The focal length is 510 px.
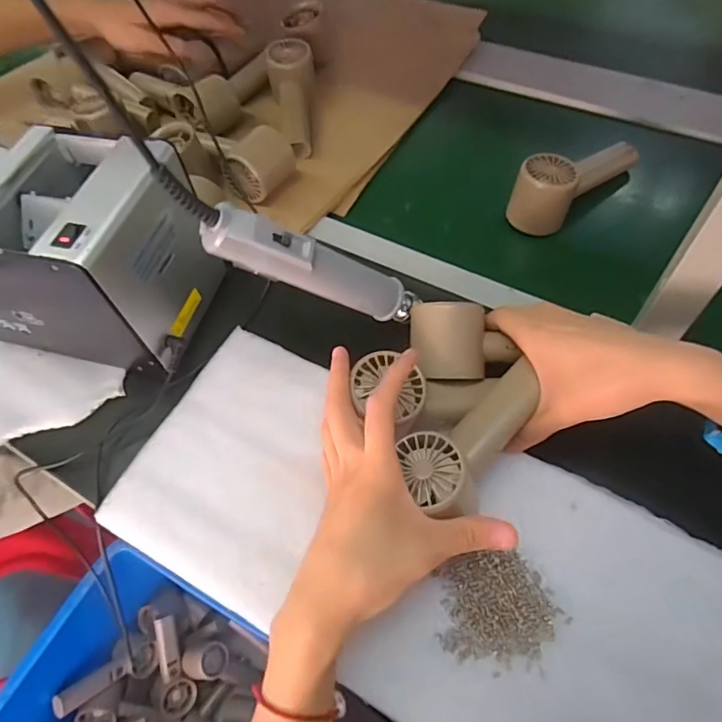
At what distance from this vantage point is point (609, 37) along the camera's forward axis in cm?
77.5

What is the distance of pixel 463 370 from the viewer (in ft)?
1.228

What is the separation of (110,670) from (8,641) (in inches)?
18.86

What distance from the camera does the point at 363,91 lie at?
62.7cm

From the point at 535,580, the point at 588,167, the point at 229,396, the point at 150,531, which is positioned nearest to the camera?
the point at 535,580

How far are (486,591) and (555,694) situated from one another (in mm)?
65

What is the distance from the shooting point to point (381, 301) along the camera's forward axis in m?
0.396

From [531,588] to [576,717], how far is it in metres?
0.070

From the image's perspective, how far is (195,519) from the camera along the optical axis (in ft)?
1.222

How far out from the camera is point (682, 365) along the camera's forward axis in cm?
29.0

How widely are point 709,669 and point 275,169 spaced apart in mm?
523

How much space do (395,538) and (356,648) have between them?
0.316ft

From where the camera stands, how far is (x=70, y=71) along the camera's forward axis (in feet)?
1.947

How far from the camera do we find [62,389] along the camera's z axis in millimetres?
437

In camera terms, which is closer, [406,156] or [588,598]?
[588,598]

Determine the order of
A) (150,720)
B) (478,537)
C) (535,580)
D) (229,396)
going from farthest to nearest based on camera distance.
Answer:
(150,720) → (229,396) → (535,580) → (478,537)

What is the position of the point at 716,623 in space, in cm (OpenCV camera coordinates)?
(21.7, 16.0, 31.3)

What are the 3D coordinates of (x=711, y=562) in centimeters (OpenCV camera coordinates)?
(22.7, 13.1, 33.2)

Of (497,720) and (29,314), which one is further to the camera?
(29,314)

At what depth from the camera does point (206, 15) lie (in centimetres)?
59.6

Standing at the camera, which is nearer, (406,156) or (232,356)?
(232,356)

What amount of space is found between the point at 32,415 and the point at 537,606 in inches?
16.11

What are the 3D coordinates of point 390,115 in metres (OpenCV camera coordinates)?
(0.035, -0.292, 0.605)
